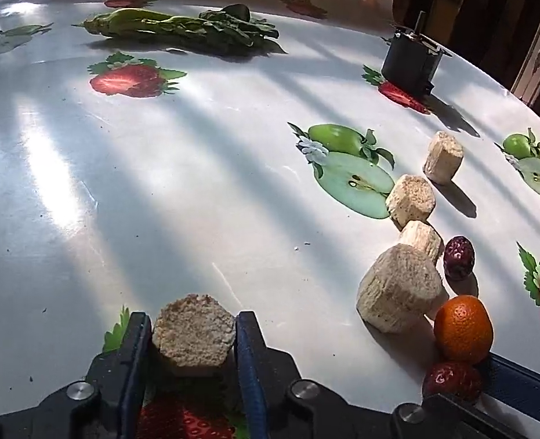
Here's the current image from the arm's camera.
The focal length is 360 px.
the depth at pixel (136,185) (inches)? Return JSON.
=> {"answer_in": 6.6}
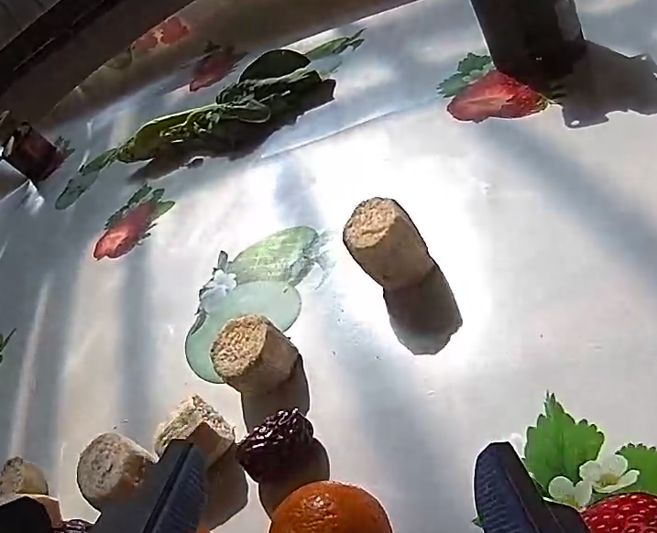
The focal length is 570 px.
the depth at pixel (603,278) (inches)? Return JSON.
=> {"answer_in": 6.8}
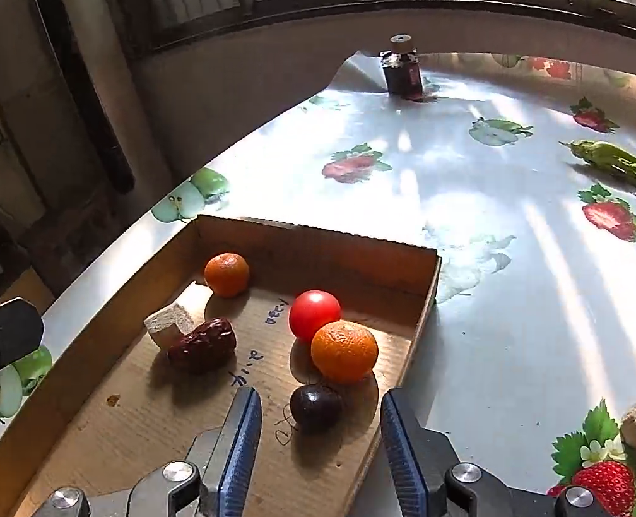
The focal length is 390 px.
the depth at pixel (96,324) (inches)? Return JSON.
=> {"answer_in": 9.3}
